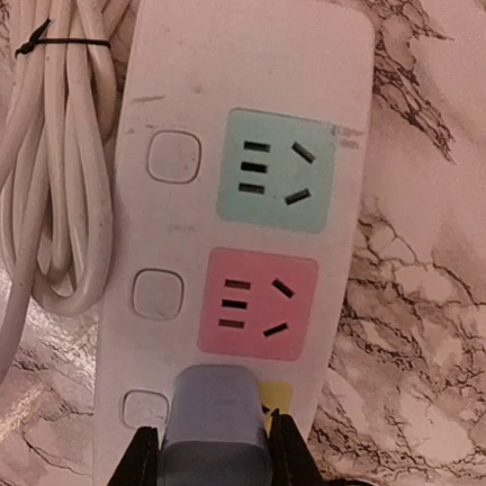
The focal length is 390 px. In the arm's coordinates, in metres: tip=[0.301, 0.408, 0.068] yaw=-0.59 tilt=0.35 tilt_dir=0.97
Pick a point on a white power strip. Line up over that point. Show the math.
White power strip: pixel (243, 135)
Where the gripper would land: (201, 442)
Error right in the image ≈ 0.013 m
Error up in the image ≈ 0.082 m
Image right, in the arm's axes = (cos(yaw), sin(yaw)) = (cos(-0.59), sin(-0.59)) = (0.831, -0.556)
Image up, in the arm's axes = (-sin(yaw), cos(yaw)) = (0.556, 0.831)
Move = error right × image right + error up × image up = 0.013 × (0.831, -0.556) + 0.082 × (0.556, 0.831) = (0.056, 0.061) m
New position = tip + move = (0.301, 0.408) + (0.056, 0.061) = (0.357, 0.469) m
Distance to move = √(0.056² + 0.061²) = 0.083 m
Lined up to begin with (within 0.02 m)? 0.083 ≥ 0.02, so no
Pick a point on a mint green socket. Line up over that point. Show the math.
Mint green socket: pixel (278, 158)
Where the gripper would land: (201, 442)
Error right in the image ≈ 0.024 m
Error up in the image ≈ 0.075 m
Image right, in the arm's axes = (cos(yaw), sin(yaw)) = (cos(-0.59), sin(-0.59)) = (0.831, -0.556)
Image up, in the arm's axes = (-sin(yaw), cos(yaw)) = (0.556, 0.831)
Move = error right × image right + error up × image up = 0.024 × (0.831, -0.556) + 0.075 × (0.556, 0.831) = (0.062, 0.049) m
New position = tip + move = (0.301, 0.408) + (0.062, 0.049) = (0.363, 0.457) m
Distance to move = √(0.062² + 0.049²) = 0.079 m
Lined up to begin with (within 0.02 m)? 0.079 ≥ 0.02, so no
